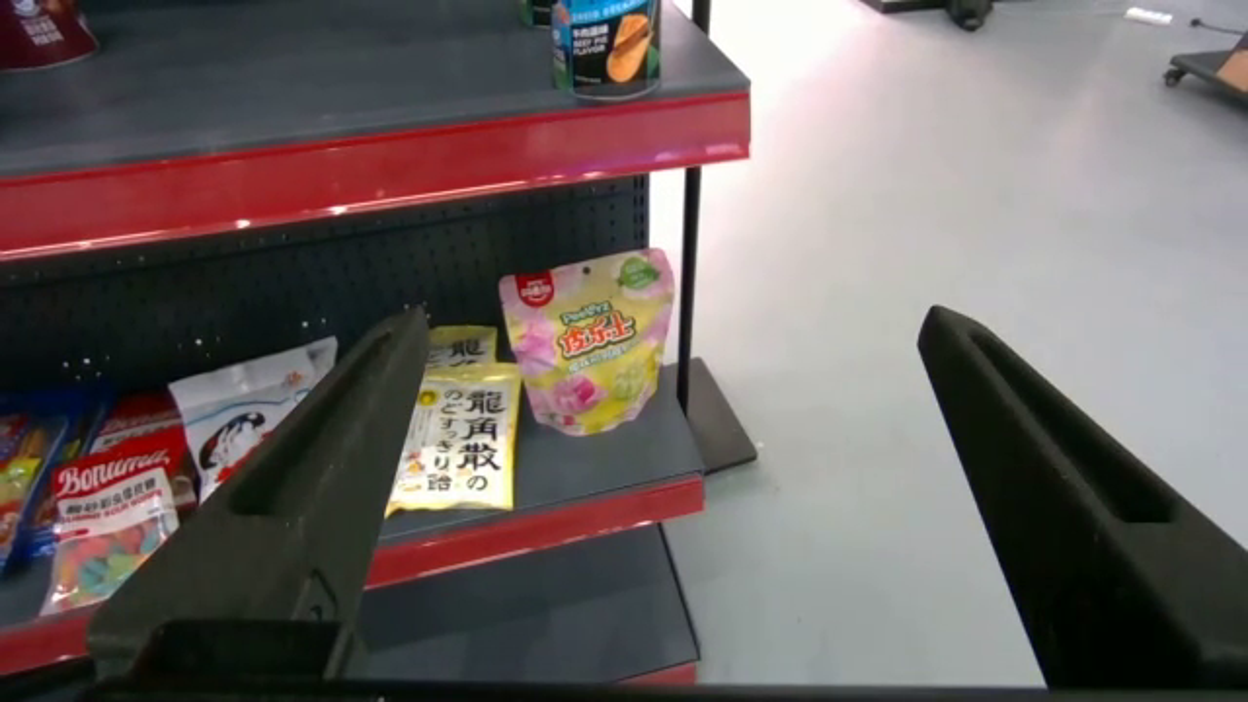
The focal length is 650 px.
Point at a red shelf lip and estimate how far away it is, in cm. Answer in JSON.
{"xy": [158, 201], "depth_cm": 33.6}
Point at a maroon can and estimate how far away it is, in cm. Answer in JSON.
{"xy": [45, 36], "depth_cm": 43.3}
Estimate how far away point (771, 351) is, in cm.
160.0
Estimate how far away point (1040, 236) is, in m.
1.984
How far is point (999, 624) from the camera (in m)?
1.159
